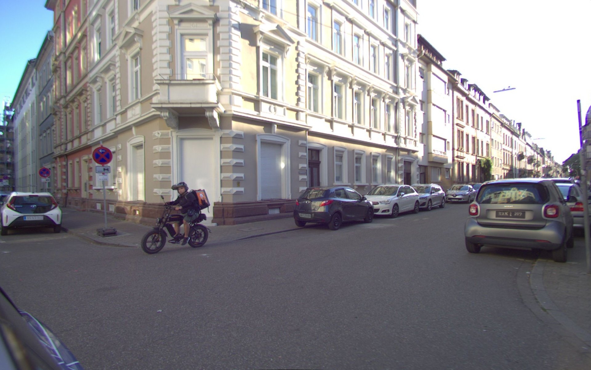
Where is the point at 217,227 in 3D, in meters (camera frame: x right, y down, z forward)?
(-2.73, 1.56, 11.43)

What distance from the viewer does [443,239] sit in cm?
813

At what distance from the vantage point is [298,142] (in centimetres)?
1454

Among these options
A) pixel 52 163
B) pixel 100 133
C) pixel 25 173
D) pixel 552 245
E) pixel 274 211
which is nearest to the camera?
pixel 552 245

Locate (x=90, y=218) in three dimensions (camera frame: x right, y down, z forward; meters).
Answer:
(-10.35, 1.71, 15.85)

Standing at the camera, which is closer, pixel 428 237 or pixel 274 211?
pixel 428 237

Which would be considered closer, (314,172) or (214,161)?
(214,161)

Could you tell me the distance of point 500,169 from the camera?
172ft

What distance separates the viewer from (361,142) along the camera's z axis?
19.1 m

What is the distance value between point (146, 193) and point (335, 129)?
10125 millimetres

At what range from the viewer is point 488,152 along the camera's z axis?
150 feet

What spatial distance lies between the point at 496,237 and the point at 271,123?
9317mm

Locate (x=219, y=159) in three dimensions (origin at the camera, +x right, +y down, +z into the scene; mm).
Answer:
(-2699, -905, 11636)

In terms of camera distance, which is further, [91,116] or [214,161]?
[91,116]

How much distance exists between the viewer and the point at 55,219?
11.3 m

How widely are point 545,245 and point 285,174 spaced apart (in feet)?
32.1

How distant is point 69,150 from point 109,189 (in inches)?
429

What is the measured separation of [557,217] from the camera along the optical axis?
216 inches

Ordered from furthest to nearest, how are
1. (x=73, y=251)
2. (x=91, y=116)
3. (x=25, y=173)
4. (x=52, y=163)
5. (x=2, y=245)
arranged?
(x=25, y=173) > (x=52, y=163) > (x=91, y=116) > (x=2, y=245) > (x=73, y=251)

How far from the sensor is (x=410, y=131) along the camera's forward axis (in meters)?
24.6

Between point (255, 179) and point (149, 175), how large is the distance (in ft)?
14.0

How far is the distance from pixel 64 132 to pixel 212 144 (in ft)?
64.0

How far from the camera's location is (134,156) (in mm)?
14063
